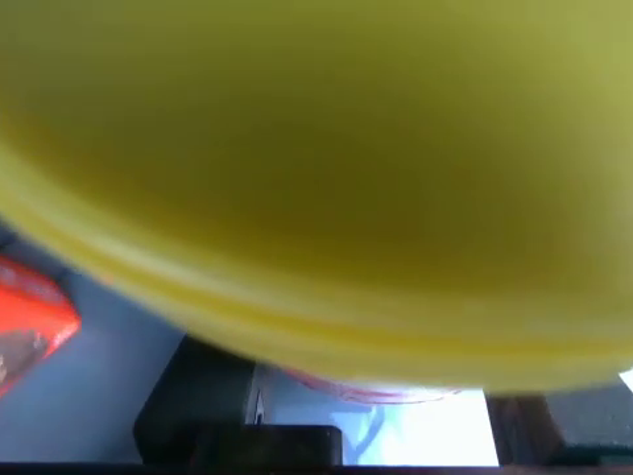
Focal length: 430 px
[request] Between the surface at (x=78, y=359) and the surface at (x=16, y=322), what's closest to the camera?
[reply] surface at (x=16, y=322)
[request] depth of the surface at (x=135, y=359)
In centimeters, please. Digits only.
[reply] 26.5
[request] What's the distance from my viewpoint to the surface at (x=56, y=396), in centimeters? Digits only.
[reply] 25.8
